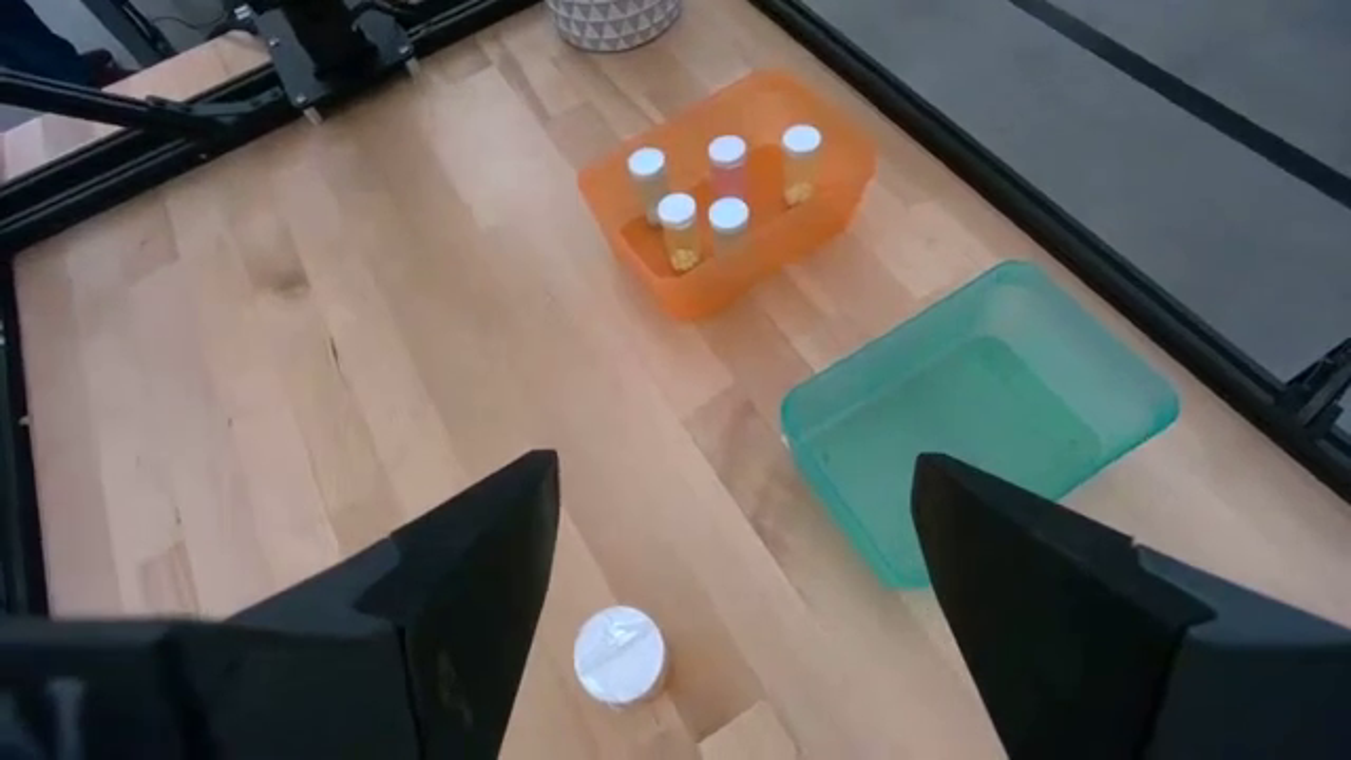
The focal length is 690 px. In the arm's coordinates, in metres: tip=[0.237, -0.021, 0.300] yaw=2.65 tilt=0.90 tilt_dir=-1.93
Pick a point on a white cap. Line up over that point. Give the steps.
White cap: pixel (621, 647)
Spot straight below the gripper: (784, 695)
Offset right in the image ≈ -0.077 m
Offset up in the image ≈ 0.015 m
Image right, in the arm's axes = (cos(yaw), sin(yaw)) = (cos(2.65), sin(2.65)) = (-0.882, 0.472)
Image up, in the arm's axes = (-sin(yaw), cos(yaw)) = (-0.472, -0.882)
Move = offset right × image right + offset up × image up = -0.077 × (-0.882, 0.472) + 0.015 × (-0.472, -0.882) = (0.061, -0.050) m
New position = tip + move = (0.237, -0.021) + (0.061, -0.050) = (0.298, -0.071) m
Distance to move = √(0.061² + (-0.050)²) = 0.079 m
Lined up to begin with (within 0.02 m)? 0.079 ≥ 0.02, so no
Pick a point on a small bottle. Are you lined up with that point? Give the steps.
Small bottle: pixel (798, 136)
Spot straight below the gripper: (784, 695)
Offset right in the image ≈ 0.039 m
Offset up in the image ≈ 0.362 m
Image right, in the arm's axes = (cos(yaw), sin(yaw)) = (cos(2.65), sin(2.65)) = (-0.882, 0.472)
Image up, in the arm's axes = (-sin(yaw), cos(yaw)) = (-0.472, -0.882)
Move = offset right × image right + offset up × image up = 0.039 × (-0.882, 0.472) + 0.362 × (-0.472, -0.882) = (-0.205, -0.301) m
New position = tip + move = (0.237, -0.021) + (-0.205, -0.301) = (0.032, -0.322) m
Distance to move = √((-0.205)² + (-0.301)²) = 0.364 m
Lined up (within 0.02 m)? 0.364 ≥ 0.02, so no
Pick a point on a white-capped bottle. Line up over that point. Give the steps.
White-capped bottle: pixel (644, 159)
Spot straight below the gripper: (784, 695)
Offset right in the image ≈ -0.075 m
Offset up in the image ≈ 0.354 m
Image right, in the arm's axes = (cos(yaw), sin(yaw)) = (cos(2.65), sin(2.65)) = (-0.882, 0.472)
Image up, in the arm's axes = (-sin(yaw), cos(yaw)) = (-0.472, -0.882)
Move = offset right × image right + offset up × image up = -0.075 × (-0.882, 0.472) + 0.354 × (-0.472, -0.882) = (-0.101, -0.348) m
New position = tip + move = (0.237, -0.021) + (-0.101, -0.348) = (0.136, -0.369) m
Distance to move = √((-0.101)² + (-0.348)²) = 0.362 m
Lined up to begin with (within 0.02 m)? 0.362 ≥ 0.02, so no
